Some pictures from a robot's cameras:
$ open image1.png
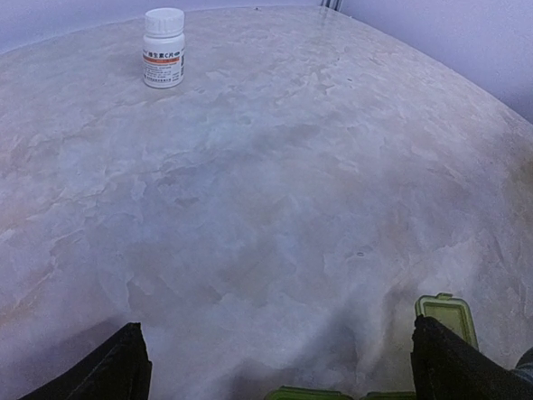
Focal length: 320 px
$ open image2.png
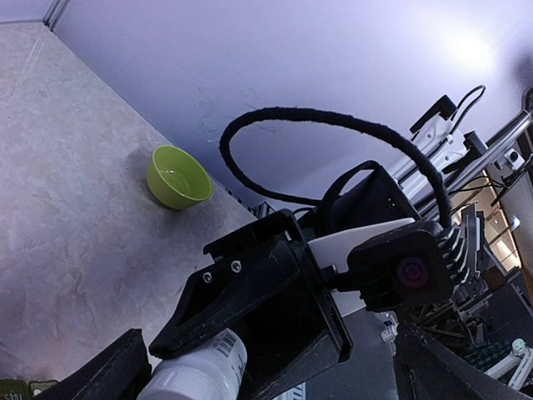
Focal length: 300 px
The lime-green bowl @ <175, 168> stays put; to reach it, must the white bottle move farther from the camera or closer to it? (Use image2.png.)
Farther.
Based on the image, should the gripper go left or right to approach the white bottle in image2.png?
Left.
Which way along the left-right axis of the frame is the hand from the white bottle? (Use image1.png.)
Right.
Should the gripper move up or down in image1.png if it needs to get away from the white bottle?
Down.
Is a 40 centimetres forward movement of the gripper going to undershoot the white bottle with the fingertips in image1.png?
No.
